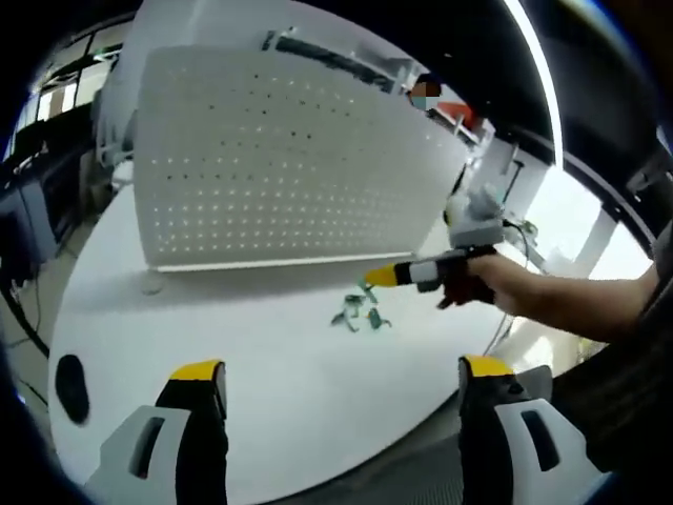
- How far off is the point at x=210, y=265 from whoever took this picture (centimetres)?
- 36.9 cm
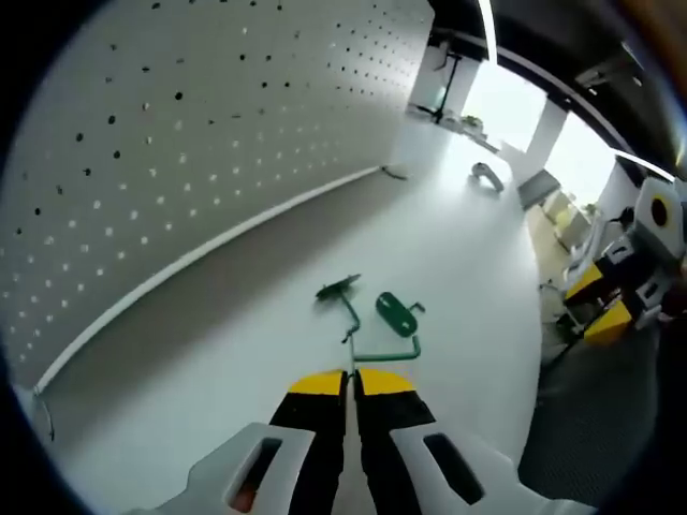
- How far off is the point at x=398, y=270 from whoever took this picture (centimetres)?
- 24.0 cm
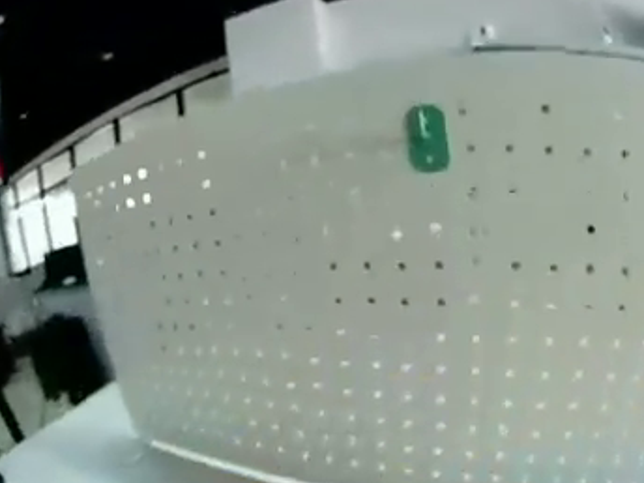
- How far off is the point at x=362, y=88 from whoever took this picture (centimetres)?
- 25.8 cm
